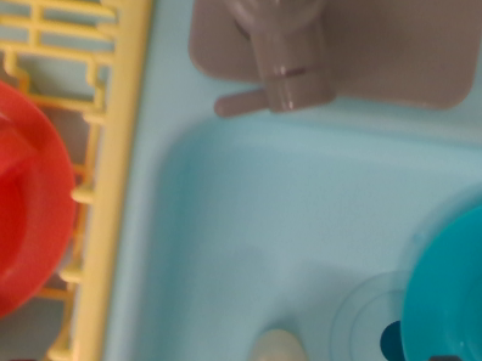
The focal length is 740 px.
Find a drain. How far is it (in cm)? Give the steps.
Pixel: (384, 339)
Edge pixels: (330, 344), (399, 339)
Span in the image = sqrt((399 - 330)^2 + (344 - 339)^2) = 69 px
True span ≈ 2.8 cm
Depth = focal length * true span / span in the image = 740 * 2.8 / 69 = 30.0 cm
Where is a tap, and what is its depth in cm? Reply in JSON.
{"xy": [281, 29], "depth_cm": 17.6}
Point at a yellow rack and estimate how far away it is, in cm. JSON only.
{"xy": [116, 187], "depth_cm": 23.0}
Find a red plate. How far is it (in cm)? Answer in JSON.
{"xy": [23, 248], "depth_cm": 28.5}
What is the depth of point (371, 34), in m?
0.217
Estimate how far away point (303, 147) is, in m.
0.294
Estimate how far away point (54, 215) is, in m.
0.281
